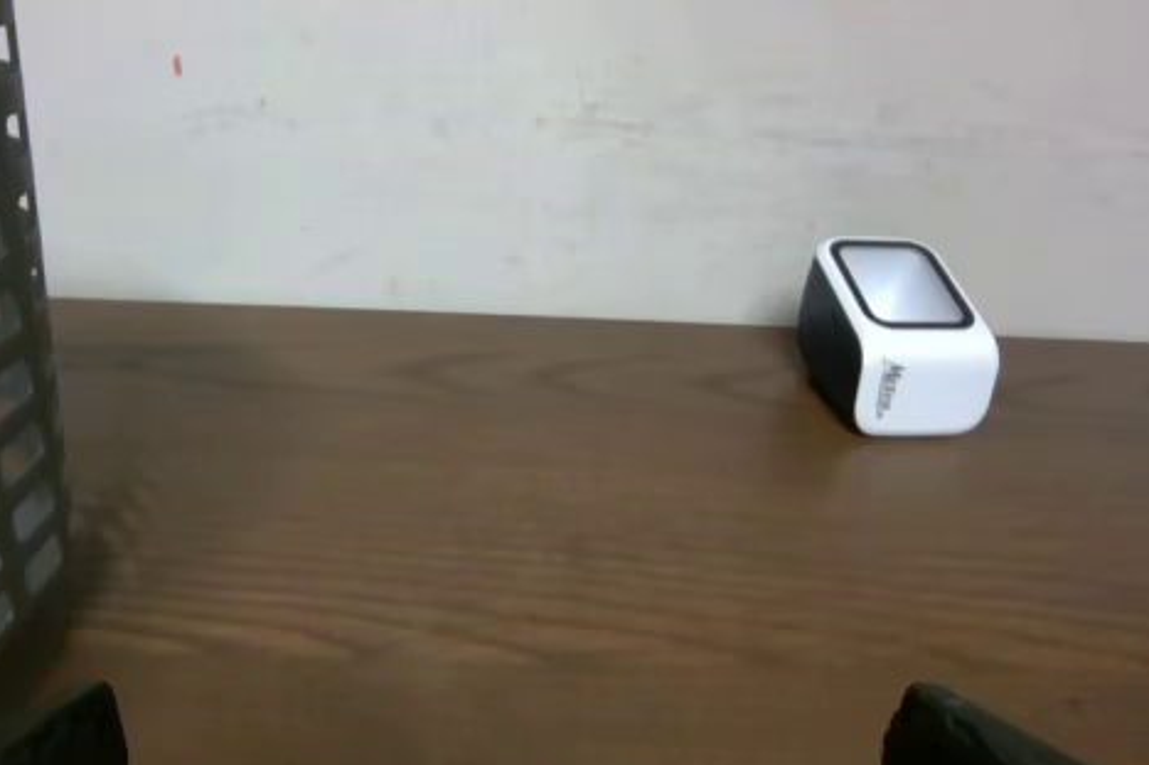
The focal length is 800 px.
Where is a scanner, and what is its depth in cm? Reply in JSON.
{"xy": [914, 387], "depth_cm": 45.8}
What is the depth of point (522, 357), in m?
0.545
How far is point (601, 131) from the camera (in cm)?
53.0
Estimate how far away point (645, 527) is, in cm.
39.9
